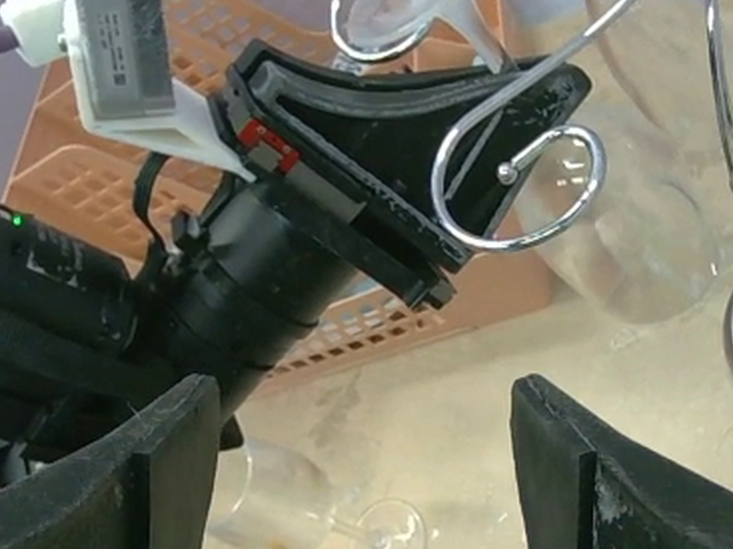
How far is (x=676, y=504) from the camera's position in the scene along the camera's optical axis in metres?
0.08

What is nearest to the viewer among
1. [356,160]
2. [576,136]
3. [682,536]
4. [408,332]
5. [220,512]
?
[682,536]

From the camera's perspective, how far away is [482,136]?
0.28 m

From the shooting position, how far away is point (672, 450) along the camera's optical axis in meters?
0.49

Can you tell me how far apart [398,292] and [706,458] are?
29.7 centimetres

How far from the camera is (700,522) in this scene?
7.8cm

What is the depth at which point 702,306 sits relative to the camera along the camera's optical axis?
0.52m

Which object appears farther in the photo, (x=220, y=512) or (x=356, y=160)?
(x=220, y=512)

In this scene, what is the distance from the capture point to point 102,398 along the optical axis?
0.27 metres

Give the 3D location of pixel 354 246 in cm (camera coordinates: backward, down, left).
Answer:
(-26.5, -0.9, 0.4)

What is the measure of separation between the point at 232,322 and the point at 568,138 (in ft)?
0.47

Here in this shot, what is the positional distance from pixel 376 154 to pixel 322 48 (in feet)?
1.85

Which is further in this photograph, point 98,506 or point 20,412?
point 20,412

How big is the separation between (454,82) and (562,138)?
0.157ft

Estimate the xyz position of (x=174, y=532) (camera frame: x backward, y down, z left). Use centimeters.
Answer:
(-11.3, 3.8, 2.8)

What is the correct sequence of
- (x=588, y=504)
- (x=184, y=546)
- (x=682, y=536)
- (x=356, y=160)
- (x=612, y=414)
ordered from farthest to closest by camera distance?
(x=612, y=414) > (x=356, y=160) > (x=184, y=546) > (x=588, y=504) > (x=682, y=536)

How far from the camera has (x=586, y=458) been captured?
10.0cm

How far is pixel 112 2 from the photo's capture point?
0.21 m

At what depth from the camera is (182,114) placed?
240 millimetres

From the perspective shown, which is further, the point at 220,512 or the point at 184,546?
the point at 220,512

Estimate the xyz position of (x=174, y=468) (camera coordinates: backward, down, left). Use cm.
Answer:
(-11.4, 2.8, 2.8)

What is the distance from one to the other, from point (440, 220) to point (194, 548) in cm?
17.3
